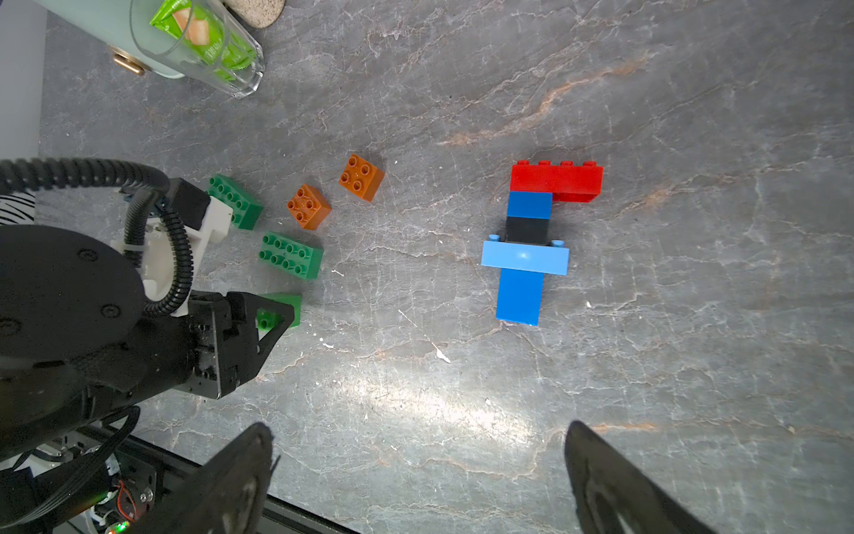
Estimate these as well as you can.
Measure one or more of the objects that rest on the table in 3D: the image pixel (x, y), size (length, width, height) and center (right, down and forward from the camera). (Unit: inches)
1. orange toy brick: [360, 177], [1.4, 1.2, 0.9], [-2.5, -3.2, 11.6] in
2. orange toy brick: [309, 208], [1.4, 1.4, 1.0], [-4.8, -2.3, 12.2] in

